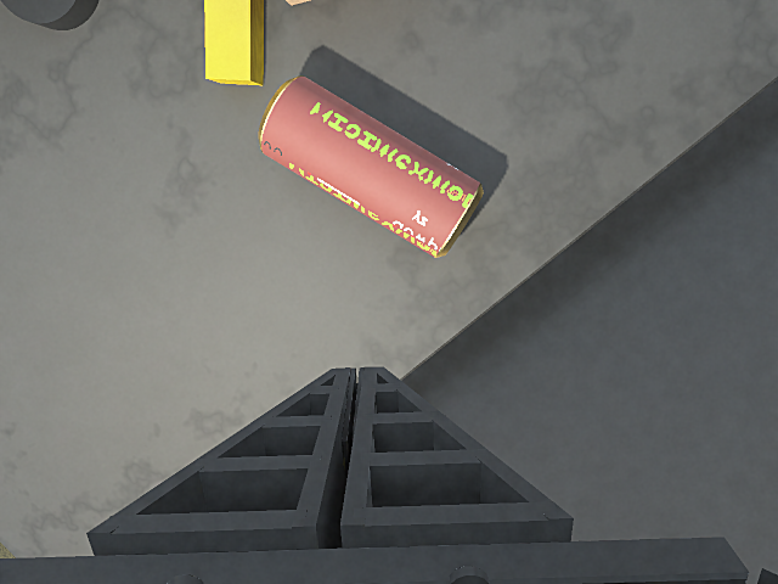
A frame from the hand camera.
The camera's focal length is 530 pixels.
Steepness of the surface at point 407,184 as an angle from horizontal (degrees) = 12
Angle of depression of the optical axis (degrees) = 74
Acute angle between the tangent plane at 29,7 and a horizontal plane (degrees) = 0
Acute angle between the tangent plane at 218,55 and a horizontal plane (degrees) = 0
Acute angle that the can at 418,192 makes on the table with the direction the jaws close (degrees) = 33
